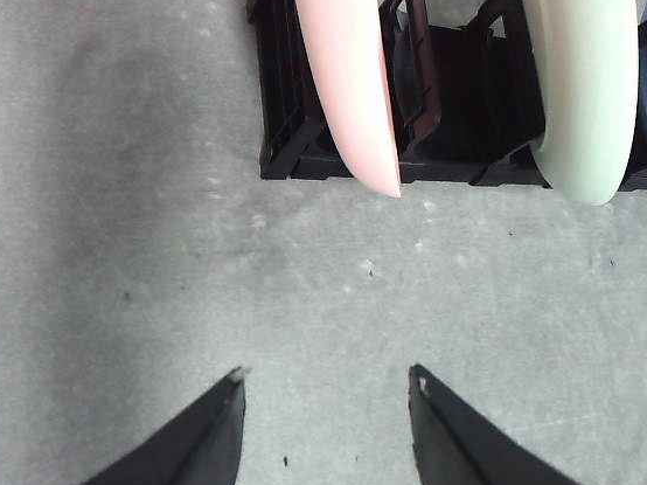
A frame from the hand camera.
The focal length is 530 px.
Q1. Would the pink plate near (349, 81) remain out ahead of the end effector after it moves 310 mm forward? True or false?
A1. false

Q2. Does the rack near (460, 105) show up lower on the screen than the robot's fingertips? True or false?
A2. false

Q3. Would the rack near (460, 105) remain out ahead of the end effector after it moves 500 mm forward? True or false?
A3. false

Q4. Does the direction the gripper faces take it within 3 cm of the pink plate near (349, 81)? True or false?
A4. false

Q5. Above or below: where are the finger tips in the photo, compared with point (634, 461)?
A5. above

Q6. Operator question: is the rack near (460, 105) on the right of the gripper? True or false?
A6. true

